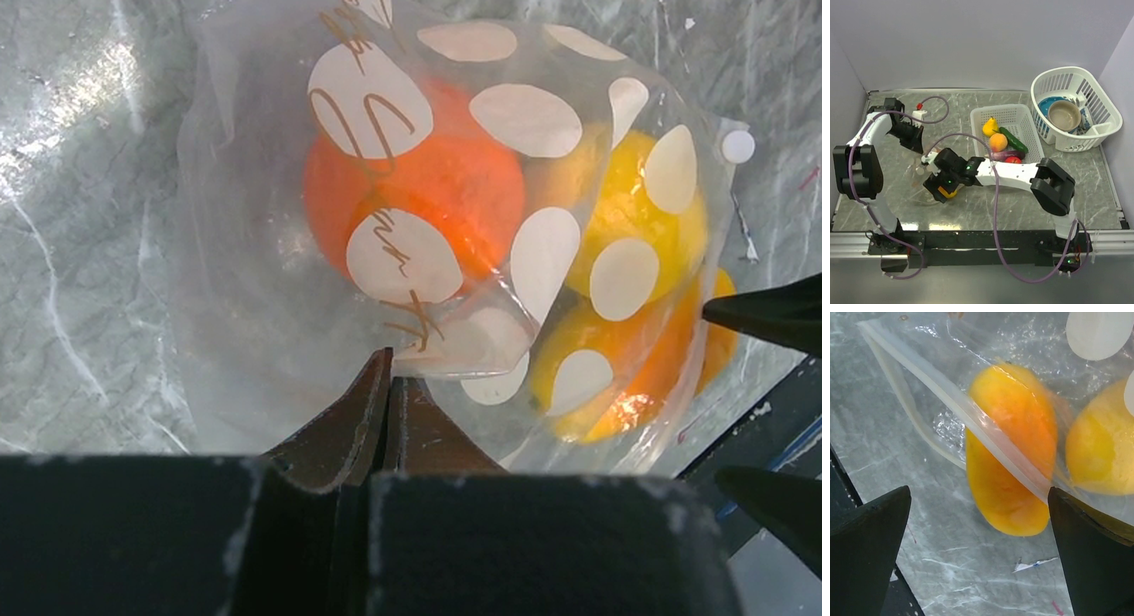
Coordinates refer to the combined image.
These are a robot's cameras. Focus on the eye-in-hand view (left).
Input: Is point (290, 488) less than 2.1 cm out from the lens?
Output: no
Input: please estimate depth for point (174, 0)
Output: Somewhere near 17.3 cm.
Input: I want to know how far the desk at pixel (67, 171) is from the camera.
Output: Estimated at 18.2 cm.
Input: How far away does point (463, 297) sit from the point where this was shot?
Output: Depth: 15.8 cm.
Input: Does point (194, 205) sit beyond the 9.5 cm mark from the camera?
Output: yes
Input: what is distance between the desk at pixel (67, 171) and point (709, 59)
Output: About 27.0 cm apart.
